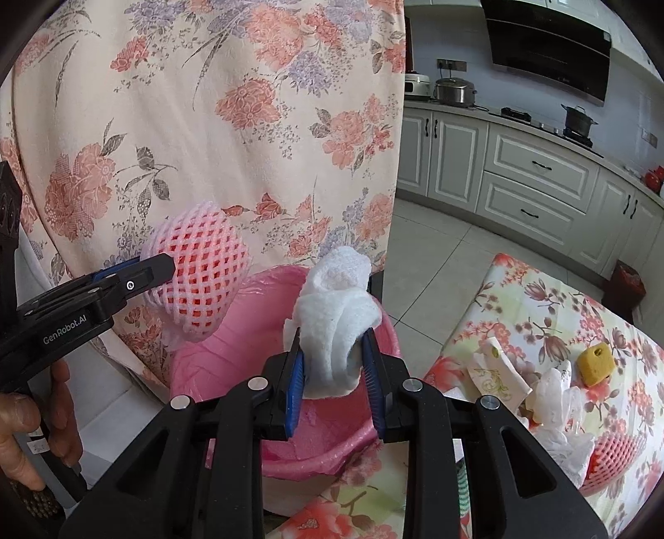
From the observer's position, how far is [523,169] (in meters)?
1.112

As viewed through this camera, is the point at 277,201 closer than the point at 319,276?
No

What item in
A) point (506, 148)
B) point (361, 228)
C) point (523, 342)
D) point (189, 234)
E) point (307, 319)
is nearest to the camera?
point (307, 319)

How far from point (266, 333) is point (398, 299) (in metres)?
0.907

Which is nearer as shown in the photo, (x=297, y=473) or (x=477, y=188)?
(x=297, y=473)

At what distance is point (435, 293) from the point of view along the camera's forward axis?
1183mm

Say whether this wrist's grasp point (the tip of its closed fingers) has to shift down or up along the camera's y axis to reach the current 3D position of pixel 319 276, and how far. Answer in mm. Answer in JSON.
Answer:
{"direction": "up", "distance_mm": 35}

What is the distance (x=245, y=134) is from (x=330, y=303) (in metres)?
0.284

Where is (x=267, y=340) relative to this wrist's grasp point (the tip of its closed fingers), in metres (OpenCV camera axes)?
(-0.102, 0.066, 0.245)

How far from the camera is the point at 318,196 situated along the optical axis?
0.432m

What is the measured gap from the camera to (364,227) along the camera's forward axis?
0.581 meters

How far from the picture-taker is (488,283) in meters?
0.372

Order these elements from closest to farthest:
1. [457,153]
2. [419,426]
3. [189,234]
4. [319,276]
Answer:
1. [419,426]
2. [319,276]
3. [189,234]
4. [457,153]

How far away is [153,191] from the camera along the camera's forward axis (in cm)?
23.7

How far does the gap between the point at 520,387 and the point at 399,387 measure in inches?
8.24

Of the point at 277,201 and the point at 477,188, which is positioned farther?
the point at 477,188

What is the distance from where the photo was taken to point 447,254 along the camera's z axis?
139.1 centimetres

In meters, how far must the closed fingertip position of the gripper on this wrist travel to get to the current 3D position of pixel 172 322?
0.112

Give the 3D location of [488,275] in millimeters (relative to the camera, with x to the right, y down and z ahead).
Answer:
(270, 2, 388)

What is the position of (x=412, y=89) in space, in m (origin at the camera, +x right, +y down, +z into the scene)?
(0.572, -1.337, 1.434)

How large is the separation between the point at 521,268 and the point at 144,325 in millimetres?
607

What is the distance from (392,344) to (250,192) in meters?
0.271

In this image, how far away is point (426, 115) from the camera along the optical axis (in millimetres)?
1362

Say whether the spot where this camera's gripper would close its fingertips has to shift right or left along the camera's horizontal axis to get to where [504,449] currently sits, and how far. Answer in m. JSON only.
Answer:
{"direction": "right", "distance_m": 0.045}

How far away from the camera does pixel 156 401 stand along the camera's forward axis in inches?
11.36

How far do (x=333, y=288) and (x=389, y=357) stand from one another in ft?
0.160

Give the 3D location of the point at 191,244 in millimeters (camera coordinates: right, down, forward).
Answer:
(-96, -20, 154)
